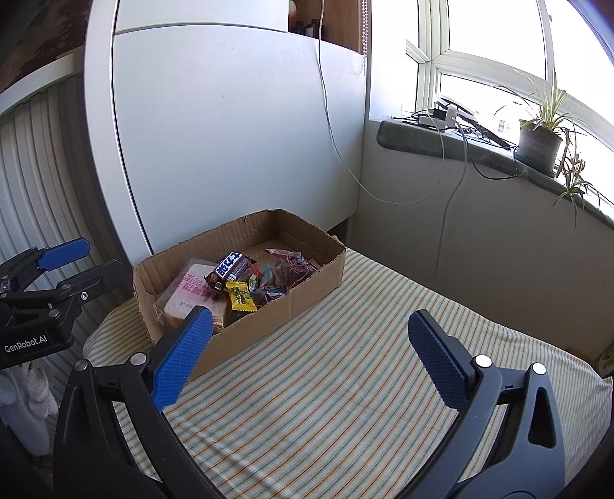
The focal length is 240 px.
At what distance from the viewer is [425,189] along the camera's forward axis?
0.586m

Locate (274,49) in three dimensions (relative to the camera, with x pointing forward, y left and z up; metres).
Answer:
(0.317, 0.063, 0.347)

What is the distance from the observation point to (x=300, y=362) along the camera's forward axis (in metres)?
0.239

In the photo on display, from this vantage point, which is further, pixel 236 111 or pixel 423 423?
pixel 236 111

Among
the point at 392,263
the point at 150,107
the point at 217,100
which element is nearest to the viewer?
the point at 150,107

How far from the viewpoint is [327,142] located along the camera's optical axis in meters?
0.539

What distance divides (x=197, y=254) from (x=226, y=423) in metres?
0.245

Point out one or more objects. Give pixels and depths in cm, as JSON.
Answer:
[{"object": "cardboard box", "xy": [307, 295], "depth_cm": 27.8}]

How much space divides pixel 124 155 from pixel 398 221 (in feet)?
2.279

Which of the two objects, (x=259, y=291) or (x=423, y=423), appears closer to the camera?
(x=423, y=423)

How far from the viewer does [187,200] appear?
33.3 cm

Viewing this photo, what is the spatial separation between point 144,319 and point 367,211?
693 millimetres

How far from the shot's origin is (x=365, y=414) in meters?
0.185

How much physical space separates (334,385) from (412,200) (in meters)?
0.563

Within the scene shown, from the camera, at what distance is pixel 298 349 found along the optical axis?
25.3 cm

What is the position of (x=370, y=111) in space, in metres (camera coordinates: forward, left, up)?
(0.607, -0.180, 0.387)

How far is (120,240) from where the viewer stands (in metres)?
0.255

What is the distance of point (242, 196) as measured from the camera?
16.52 inches
